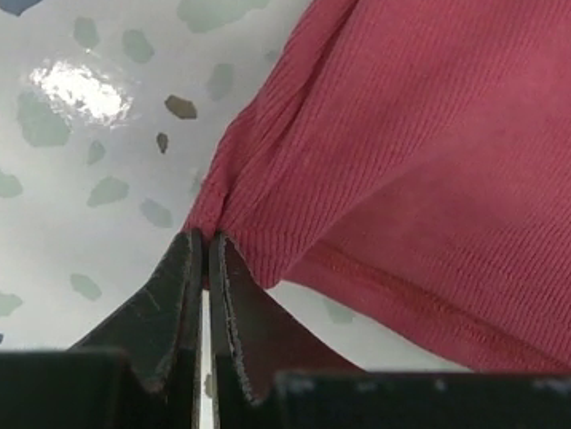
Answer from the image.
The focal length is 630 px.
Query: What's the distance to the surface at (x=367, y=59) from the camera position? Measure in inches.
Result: 6.6
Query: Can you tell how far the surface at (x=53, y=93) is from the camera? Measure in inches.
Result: 7.4
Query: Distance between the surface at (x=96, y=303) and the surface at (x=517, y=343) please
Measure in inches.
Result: 5.3
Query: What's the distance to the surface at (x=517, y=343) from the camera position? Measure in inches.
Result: 8.0
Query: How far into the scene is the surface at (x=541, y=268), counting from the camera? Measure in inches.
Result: 7.6
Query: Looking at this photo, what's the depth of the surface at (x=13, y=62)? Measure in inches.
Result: 7.3
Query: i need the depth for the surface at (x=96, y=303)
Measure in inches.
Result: 8.1
